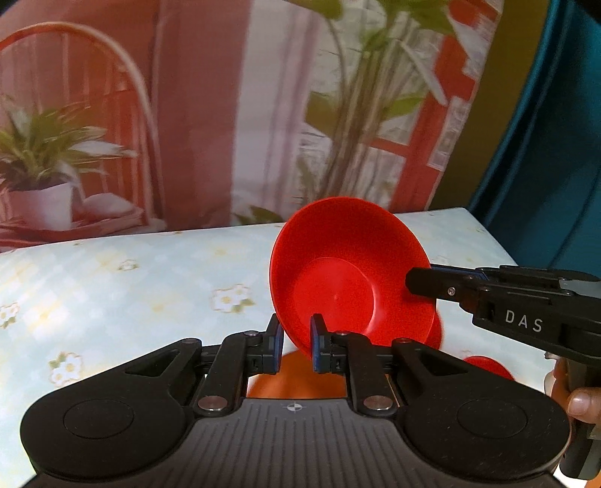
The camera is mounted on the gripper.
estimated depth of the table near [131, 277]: 29.3 cm
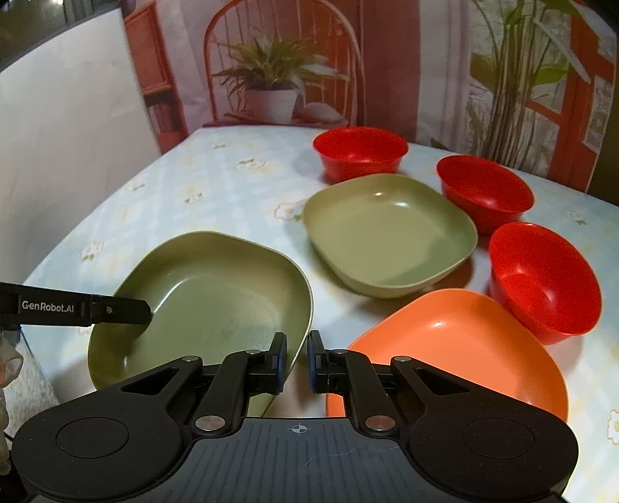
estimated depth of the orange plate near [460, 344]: 17.8 cm
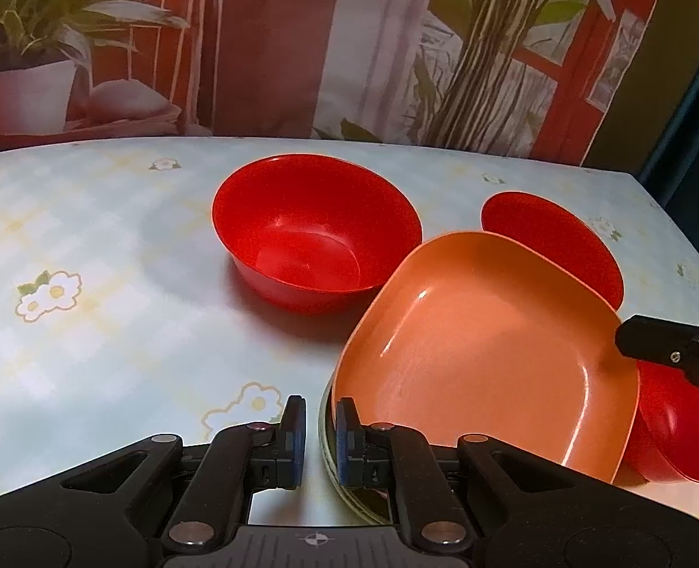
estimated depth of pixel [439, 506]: 6.6 cm
